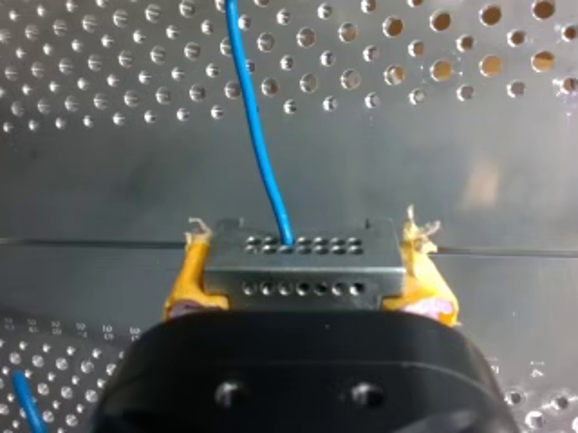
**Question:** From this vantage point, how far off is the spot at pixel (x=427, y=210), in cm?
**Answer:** 24.7 centimeters.

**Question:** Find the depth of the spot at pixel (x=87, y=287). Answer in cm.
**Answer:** 33.0 centimeters.

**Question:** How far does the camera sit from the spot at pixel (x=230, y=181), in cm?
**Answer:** 28.0 centimeters.

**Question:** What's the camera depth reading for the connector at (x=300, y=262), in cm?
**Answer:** 11.5 centimeters.

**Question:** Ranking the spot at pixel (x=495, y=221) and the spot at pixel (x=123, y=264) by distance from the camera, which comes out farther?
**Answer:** The spot at pixel (x=123, y=264).

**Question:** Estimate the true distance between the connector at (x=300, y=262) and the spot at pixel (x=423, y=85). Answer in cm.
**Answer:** 15.0 centimeters.

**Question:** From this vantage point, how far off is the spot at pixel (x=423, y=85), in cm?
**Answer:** 23.6 centimeters.

